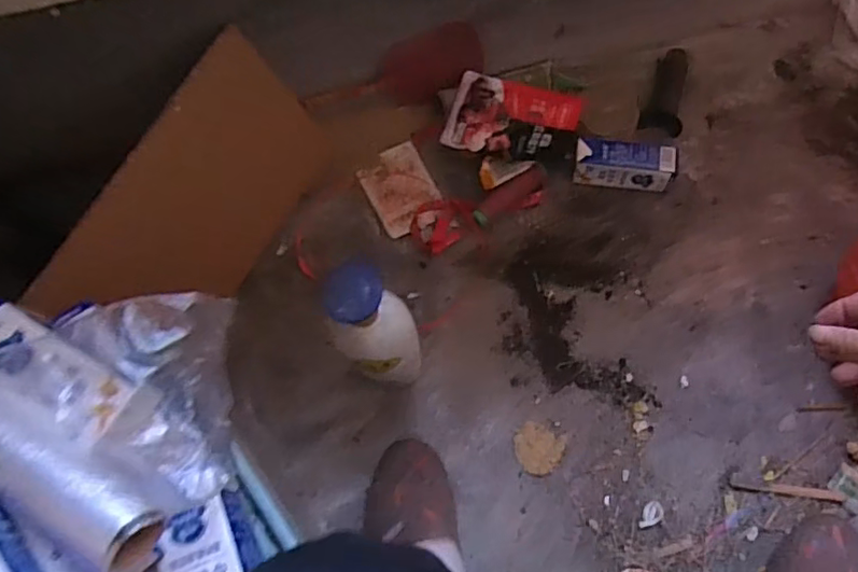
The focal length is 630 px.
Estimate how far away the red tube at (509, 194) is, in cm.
81.9
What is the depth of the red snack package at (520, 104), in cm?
82.6
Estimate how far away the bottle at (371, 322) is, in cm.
64.1
